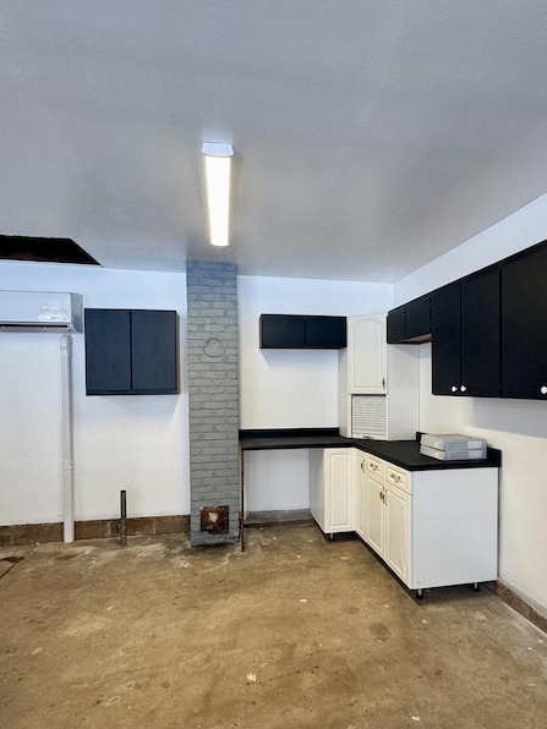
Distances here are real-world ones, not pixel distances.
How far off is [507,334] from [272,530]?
122 inches

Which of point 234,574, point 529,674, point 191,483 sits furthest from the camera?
point 191,483

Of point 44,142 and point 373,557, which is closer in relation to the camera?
point 44,142

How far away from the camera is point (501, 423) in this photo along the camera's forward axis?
278 centimetres

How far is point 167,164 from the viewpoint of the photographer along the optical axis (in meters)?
2.38

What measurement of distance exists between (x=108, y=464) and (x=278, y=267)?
2678mm

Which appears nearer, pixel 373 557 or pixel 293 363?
pixel 373 557

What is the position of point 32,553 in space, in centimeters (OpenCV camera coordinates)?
(-224, 180, 393)

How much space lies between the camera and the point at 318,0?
4.40 ft

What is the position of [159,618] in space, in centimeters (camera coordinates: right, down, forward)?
(-75, 172, 269)

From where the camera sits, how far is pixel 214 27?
4.84 feet

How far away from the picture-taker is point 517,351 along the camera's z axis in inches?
87.6

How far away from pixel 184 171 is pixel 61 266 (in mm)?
2526

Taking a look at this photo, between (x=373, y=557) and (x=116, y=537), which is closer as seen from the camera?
(x=373, y=557)

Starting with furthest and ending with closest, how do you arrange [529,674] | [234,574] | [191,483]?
[191,483], [234,574], [529,674]

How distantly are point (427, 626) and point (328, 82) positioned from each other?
297 centimetres

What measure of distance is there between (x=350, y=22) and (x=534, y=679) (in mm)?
3006

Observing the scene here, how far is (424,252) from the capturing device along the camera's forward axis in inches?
144

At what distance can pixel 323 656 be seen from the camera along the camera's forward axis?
2167 mm

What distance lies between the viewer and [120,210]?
10.0 feet

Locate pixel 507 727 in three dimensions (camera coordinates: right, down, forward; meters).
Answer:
(1.05, 1.63, 1.60)

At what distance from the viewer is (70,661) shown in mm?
2305

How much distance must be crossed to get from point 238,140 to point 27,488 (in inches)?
153
